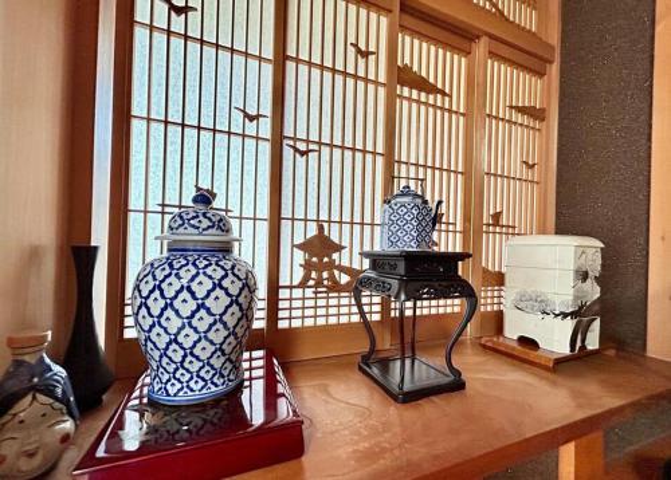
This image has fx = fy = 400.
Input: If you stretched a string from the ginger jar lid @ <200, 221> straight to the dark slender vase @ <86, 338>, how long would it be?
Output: about 28.0 centimeters
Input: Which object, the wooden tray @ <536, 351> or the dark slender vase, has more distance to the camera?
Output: the wooden tray
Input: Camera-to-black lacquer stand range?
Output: about 74.4 centimeters
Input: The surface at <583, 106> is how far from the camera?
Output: about 124.1 centimeters
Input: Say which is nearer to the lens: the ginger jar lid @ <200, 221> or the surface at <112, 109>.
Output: the ginger jar lid @ <200, 221>
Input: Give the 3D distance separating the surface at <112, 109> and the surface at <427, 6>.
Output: about 82.9 centimeters
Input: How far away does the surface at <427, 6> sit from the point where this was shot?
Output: about 105.9 centimeters
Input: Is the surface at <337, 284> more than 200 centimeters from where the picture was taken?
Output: no
